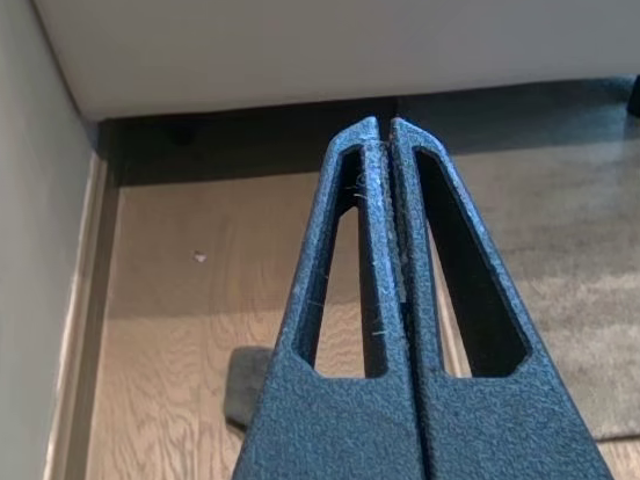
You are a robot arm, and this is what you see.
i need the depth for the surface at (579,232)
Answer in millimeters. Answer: 947 millimeters.
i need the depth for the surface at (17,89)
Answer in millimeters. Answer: 712 millimeters.
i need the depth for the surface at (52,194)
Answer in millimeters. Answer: 797 millimeters.
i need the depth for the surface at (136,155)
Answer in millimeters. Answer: 1059 millimeters.
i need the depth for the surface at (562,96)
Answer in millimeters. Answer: 1087 millimeters.
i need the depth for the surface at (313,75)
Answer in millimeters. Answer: 869 millimeters.
